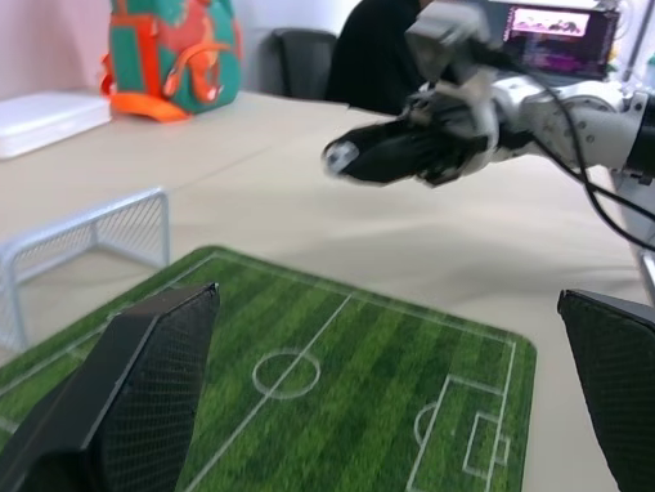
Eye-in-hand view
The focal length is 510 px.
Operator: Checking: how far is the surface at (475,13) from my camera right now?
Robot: 32.3 cm.
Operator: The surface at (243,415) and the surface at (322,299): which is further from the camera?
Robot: The surface at (322,299).
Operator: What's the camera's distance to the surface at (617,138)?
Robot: 35.6 cm.
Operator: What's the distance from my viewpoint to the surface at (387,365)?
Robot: 26.2 cm.
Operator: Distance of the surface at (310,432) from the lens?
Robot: 21.7 cm.
